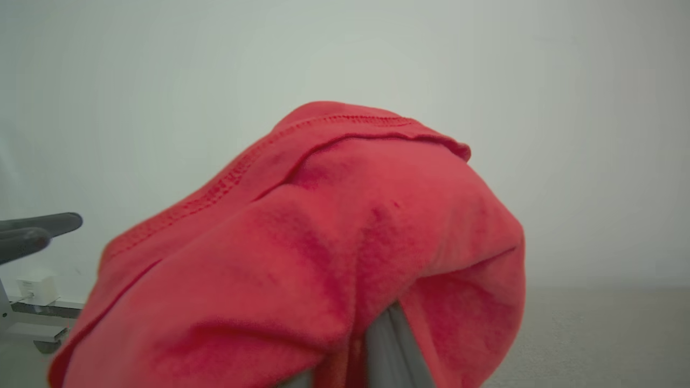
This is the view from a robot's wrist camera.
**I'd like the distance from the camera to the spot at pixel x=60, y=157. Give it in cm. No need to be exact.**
68

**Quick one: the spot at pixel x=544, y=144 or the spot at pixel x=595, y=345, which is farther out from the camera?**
spot at pixel x=544, y=144

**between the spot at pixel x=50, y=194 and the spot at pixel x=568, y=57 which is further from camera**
spot at pixel x=50, y=194

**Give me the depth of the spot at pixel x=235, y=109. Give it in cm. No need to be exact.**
63

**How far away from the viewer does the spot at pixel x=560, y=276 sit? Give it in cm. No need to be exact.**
73

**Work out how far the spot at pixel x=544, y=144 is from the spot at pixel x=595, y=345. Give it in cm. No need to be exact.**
47

